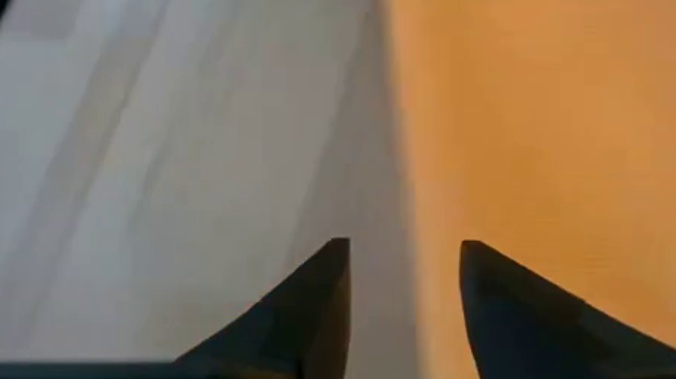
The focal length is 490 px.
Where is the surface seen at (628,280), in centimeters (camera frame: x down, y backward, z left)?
(2.8, -14.6, -9.0)

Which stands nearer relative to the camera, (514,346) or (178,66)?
(514,346)

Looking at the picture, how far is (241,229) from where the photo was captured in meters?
0.189

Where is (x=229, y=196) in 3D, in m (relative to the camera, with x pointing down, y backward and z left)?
(0.003, -0.194, 0.042)

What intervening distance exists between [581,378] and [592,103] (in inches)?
5.04

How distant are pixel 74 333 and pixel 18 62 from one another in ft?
0.460

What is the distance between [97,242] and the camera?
0.678 feet

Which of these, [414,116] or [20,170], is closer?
[414,116]

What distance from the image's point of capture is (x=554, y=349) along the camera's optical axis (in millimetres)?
69

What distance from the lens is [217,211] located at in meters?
0.194

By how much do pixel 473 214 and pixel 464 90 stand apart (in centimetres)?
4.6

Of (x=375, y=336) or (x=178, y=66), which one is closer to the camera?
(x=375, y=336)

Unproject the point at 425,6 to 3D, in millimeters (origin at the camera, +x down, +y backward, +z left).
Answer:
(-72, -191, -35)

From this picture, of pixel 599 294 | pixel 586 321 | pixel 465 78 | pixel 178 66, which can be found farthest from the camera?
pixel 178 66

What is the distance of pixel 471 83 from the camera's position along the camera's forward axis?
17.8cm

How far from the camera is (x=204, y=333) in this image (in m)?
0.183

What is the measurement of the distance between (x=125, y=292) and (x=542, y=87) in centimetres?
17.5

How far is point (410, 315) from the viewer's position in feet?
0.535

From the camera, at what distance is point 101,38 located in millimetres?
237

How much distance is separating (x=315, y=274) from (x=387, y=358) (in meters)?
0.090

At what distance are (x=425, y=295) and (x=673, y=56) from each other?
0.118 meters

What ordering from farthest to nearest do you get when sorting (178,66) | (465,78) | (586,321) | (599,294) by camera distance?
(178,66) → (465,78) → (599,294) → (586,321)

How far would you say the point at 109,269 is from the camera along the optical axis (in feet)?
0.661
